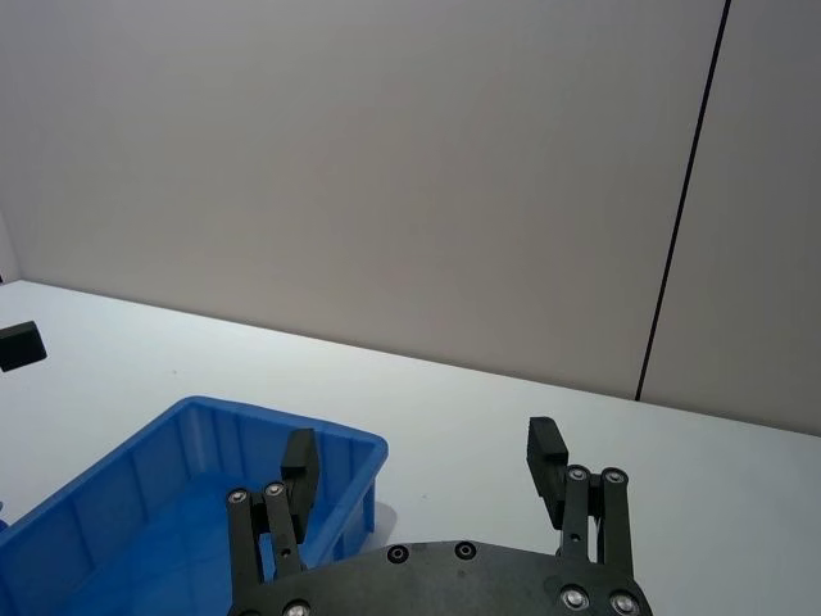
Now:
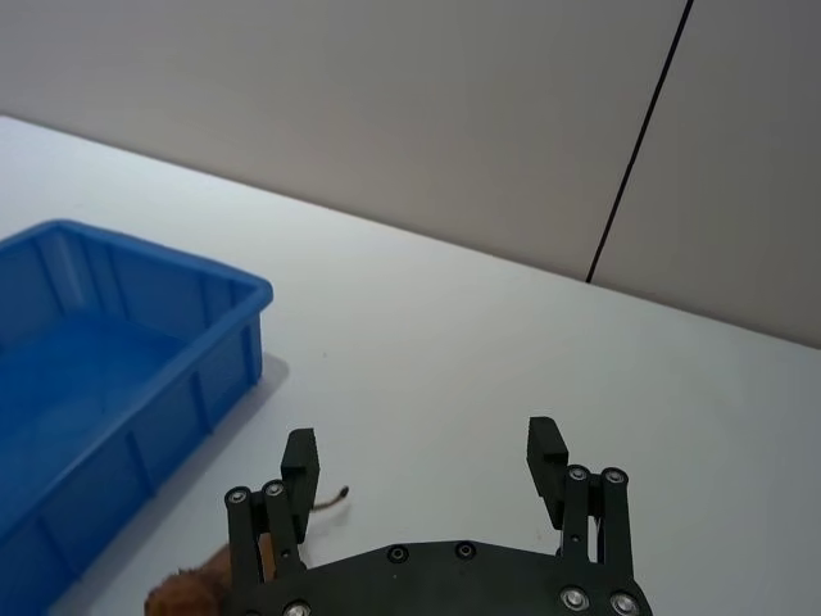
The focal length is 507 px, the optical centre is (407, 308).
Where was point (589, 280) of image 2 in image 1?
[638, 398]
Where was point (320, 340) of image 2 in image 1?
[417, 483]
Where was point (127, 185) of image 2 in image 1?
[210, 348]
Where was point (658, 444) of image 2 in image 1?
[751, 558]
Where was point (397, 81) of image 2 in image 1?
[447, 244]
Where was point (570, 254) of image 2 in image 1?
[617, 376]
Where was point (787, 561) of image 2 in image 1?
out of view
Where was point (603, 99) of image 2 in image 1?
[629, 247]
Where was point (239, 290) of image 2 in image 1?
[357, 449]
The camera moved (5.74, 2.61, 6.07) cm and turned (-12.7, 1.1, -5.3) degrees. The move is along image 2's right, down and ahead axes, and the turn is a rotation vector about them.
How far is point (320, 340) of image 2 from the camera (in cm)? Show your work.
Match in image 1: (417, 483)
Lens distortion: small
Corrected for the turn = (417, 483) rotated by (12.7, -1.1, 5.3) degrees = (397, 364)
Parallax in x = 397 − 320 = 77 px
Pixels from centre = 397 − 407 = -10 px
Depth = (focal length × move right − pixels from centre × move ahead) / parallax = (507 × 5.74 − (-10) × 6.07) / 77 = (2910.18 − (-60.7)) / 77 = 2970.88 / 77 = 38.6 cm
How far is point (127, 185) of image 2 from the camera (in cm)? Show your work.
Match in image 1: (210, 348)
Lens distortion: small
Corrected for the turn = (210, 348) rotated by (12.7, -1.1, 5.3) degrees = (199, 216)
Parallax in x = 199 − 127 = 72 px
Pixels from centre = 199 − 407 = -208 px
Depth = (focal length × move right − pixels from centre × move ahead) / parallax = (507 × 5.74 − (-208) × 6.07) / 72 = (2910.18 − (-1262.56)) / 72 = 4172.74 / 72 = 58.0 cm
